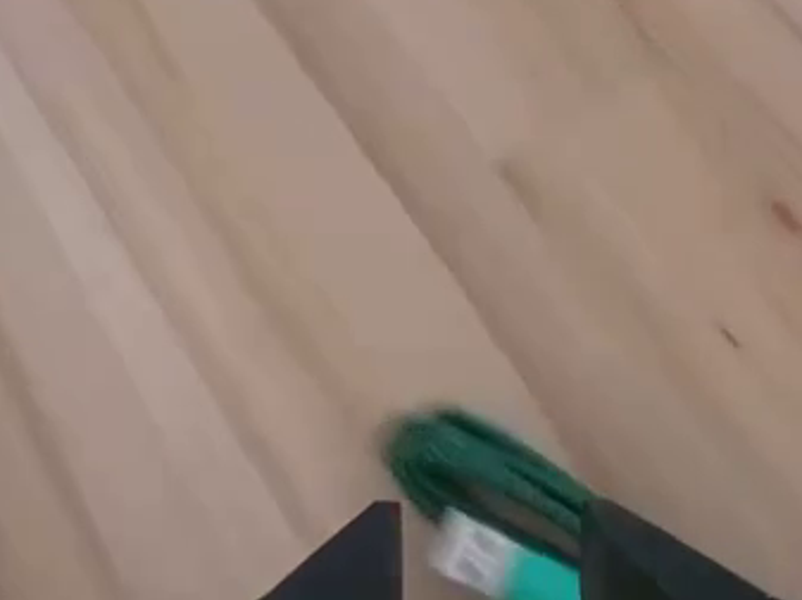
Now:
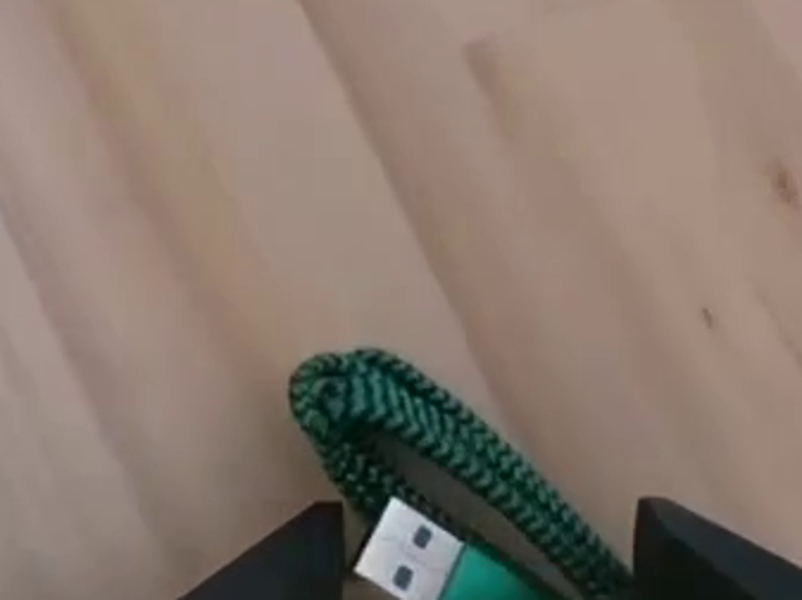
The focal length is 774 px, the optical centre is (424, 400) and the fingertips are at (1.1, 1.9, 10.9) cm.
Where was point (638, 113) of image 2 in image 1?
[647, 184]
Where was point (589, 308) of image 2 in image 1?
[622, 343]
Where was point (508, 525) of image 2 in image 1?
[553, 526]
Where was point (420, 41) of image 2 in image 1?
[458, 164]
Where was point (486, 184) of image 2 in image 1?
[524, 261]
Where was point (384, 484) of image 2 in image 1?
[449, 501]
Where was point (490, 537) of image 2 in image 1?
[542, 535]
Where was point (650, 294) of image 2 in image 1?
[675, 325]
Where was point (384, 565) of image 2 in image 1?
[455, 562]
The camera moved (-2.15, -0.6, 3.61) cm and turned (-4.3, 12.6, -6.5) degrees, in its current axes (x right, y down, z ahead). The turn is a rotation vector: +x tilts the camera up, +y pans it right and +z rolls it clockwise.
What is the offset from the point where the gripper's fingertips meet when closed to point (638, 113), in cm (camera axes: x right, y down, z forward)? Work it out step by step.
In image 1: (647, 184)
Lens distortion: small
Corrected for the turn = (647, 184) rotated by (4.3, -12.6, 6.5) degrees = (500, 147)
Disparity in x = 500 - 638 = -138 px
Pixels from centre = 500 - 424 = 76 px
Depth = (focal length × move right - pixels from centre × move ahead) / disparity = (774 × (-2.15) - 76 × 3.61) / (-138) = (-1664.1 - 274.36) / (-138) = -1938.46 / (-138) = 14.0 cm
Right of the camera = (x - centre x) × depth / focal length = (638 - 424) × 14.0 / 774 = 3.9 cm
Down from the camera = (y - centre y) × depth / focal length = (113 - 400) × 14.0 / 774 = -5.2 cm
Offset = (right, down, depth) - fingertips = (3.9, -5.2, 14.0) - (1.1, 1.9, 10.9) = (2.8, -7.1, 3.1) cm
Between the fingers? no
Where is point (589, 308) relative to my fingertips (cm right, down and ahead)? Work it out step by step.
In image 1: (622, 343)
Lens distortion: small
Corrected for the turn = (622, 343) rotated by (4.3, -12.6, 6.5) degrees = (457, 300)
Disparity in x = 457 - 589 = -132 px
Pixels from centre = 457 - 424 = 33 px
Depth = (focal length × move right - pixels from centre × move ahead) / disparity = (774 × (-2.15) - 33 × 3.61) / (-132) = (-1664.1 - 119.13) / (-132) = -1783.23 / (-132) = 13.5 cm
Right of the camera = (x - centre x) × depth / focal length = (589 - 424) × 13.5 / 774 = 2.9 cm
Down from the camera = (y - centre y) × depth / focal length = (308 - 400) × 13.5 / 774 = -1.6 cm
Offset = (right, down, depth) - fingertips = (2.9, -1.6, 13.5) - (1.1, 1.9, 10.9) = (1.8, -3.5, 2.6) cm
Between the fingers? no
